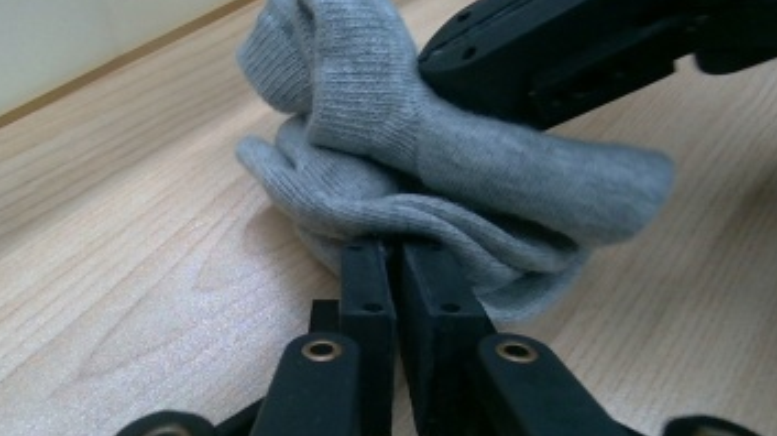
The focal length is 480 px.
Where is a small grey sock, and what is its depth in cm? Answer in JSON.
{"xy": [588, 188], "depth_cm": 7.2}
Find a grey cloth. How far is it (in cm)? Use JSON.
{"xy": [542, 197], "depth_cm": 7.7}
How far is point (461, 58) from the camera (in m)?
0.083
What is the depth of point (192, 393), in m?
0.103
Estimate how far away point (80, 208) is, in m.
0.127
